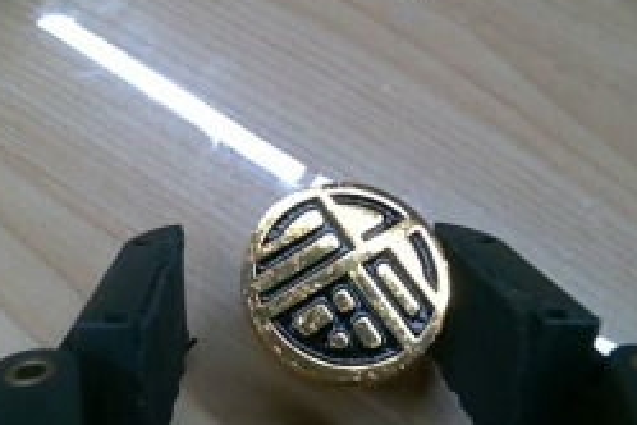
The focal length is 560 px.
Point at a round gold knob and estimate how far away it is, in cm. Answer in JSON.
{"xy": [346, 272], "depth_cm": 8.0}
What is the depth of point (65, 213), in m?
0.123
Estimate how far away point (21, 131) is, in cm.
13.0
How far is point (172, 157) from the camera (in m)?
0.128
